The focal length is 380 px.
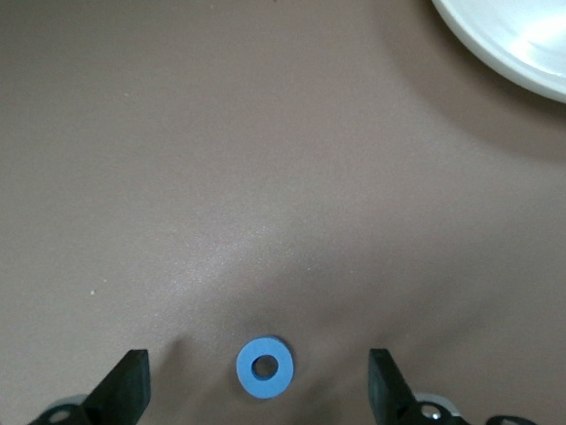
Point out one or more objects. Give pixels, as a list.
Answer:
- small blue foam ring letter [264, 367]

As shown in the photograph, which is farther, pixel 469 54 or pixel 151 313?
pixel 469 54

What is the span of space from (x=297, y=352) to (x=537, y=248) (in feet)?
0.417

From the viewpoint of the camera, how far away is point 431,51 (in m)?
0.204

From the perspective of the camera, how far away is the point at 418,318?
0.575 feet

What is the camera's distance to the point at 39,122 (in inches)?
7.59

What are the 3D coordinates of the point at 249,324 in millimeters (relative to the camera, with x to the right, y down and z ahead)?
(-15, 51, 174)

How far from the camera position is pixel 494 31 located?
203mm

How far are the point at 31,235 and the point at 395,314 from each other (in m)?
0.177

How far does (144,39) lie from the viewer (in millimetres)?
203

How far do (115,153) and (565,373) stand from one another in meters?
0.238

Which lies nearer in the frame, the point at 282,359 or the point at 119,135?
the point at 282,359

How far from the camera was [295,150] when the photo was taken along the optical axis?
19.1 cm

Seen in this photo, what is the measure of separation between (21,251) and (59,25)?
122 millimetres

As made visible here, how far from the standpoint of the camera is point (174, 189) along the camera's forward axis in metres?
0.186

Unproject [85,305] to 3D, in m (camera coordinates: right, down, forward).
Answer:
(-0.092, 0.043, 0.174)

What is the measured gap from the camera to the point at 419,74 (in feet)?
0.659
